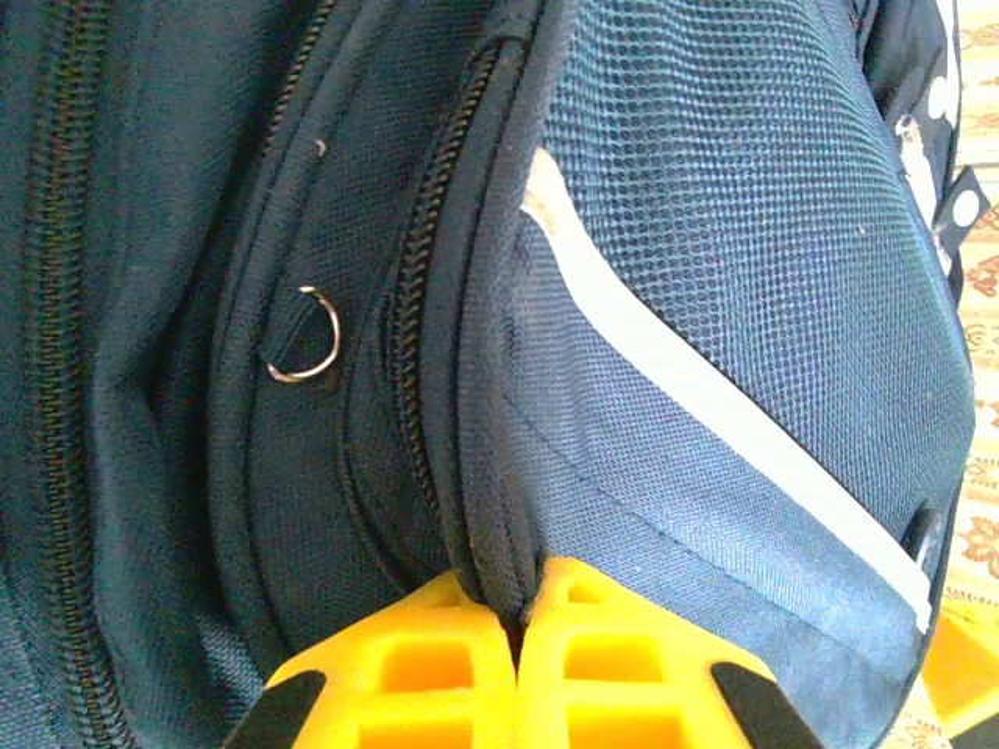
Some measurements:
- Are the gripper fingertips closer than 8 cm to the bag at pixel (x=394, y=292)? Yes or no?
- Yes
